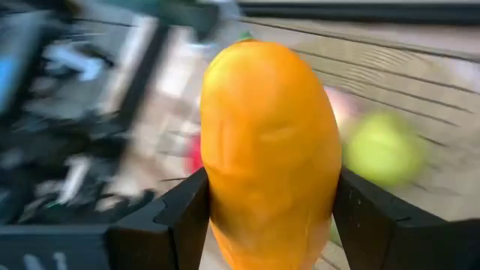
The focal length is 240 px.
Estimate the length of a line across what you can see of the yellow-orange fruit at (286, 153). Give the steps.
Actual size ≈ 5.2 cm
Edge pixels: (201, 155), (341, 153)
Apparent size = √((341 − 201)² + (155 − 153)²) = 140 px
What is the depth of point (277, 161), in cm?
7.8
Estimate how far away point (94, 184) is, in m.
0.559
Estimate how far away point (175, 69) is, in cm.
56.1
